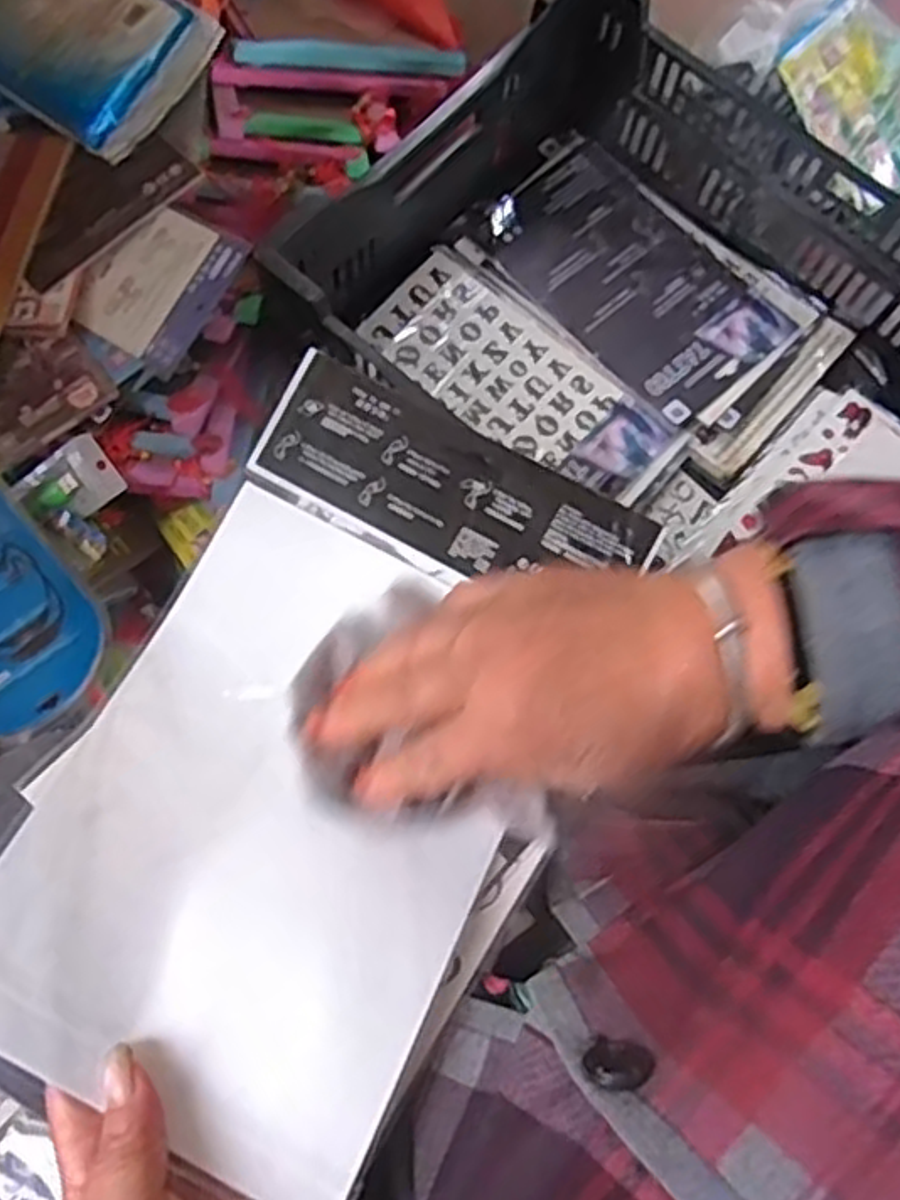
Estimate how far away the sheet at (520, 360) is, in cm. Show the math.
Opposite edges: (398, 285), (652, 482)
Real size ≈ 28.4 cm
Size in the image = √((652 - 398)² + (482 - 285)²) = 321 px
Focal length ≈ 960 px
Distance from the camera = focal length × real size / size in the image = 960 × 28.4 / 321 = 84.9 cm
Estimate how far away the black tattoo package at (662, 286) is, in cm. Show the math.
Opposite edges: (523, 188), (751, 383)
Real size ≈ 27.6 cm
Size in the image = √((751 - 523)² + (383 - 188)²) = 300 px
Distance from the camera = focal length × real size / size in the image = 960 × 27.6 / 300 = 88.3 cm
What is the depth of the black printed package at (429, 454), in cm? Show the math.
Opposite edges: (296, 374), (647, 565)
Real size ≈ 16.2 cm
Size in the image = √((647 - 296)² + (565 - 374)²) = 400 px
Distance from the camera = focal length × real size / size in the image = 960 × 16.2 / 400 = 38.9 cm
